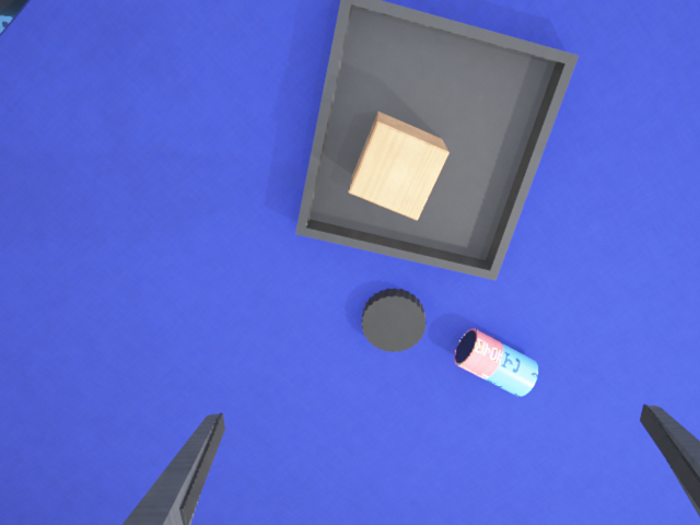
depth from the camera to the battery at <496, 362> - 40.9 cm
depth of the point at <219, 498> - 52.6 cm
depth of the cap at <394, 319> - 41.9 cm
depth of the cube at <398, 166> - 33.1 cm
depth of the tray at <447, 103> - 36.1 cm
